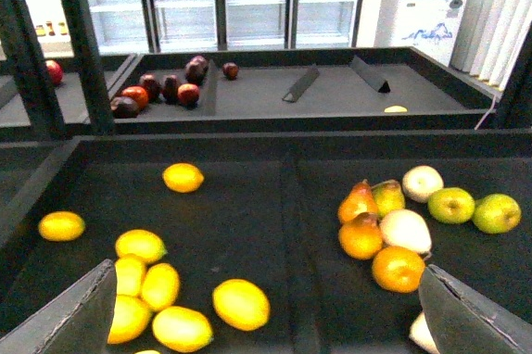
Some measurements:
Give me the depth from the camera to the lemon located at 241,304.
about 51.0 cm
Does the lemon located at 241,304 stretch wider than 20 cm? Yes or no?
no
